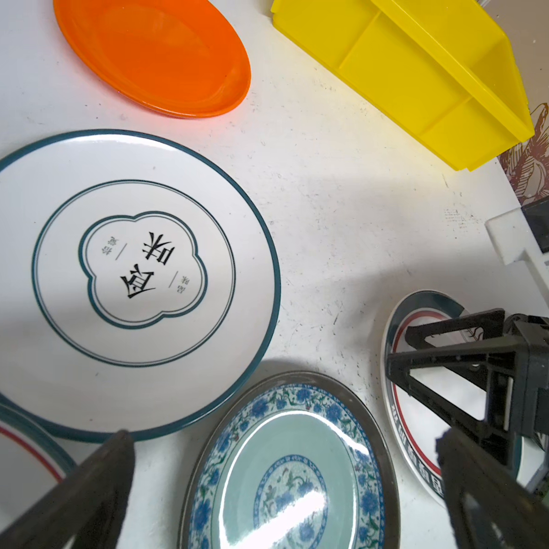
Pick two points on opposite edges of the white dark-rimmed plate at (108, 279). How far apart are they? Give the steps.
True size: about 17.3 cm
Edge pixels: (33, 415), (184, 147)
Size in pixels = sqrt((184 - 33)^2 + (415 - 147)^2) = 308 px
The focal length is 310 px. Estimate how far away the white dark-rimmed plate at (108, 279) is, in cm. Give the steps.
Distance from the camera = focal length * true size / size in pixels = 310 * 17.3 / 308 = 17.4 cm
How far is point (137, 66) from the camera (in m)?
0.248
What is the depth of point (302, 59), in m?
0.373
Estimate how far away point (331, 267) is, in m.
0.284
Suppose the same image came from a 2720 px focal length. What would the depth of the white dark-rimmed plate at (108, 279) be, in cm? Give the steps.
Distance from the camera = focal length * true size / size in pixels = 2720 * 17.3 / 308 = 152.8 cm
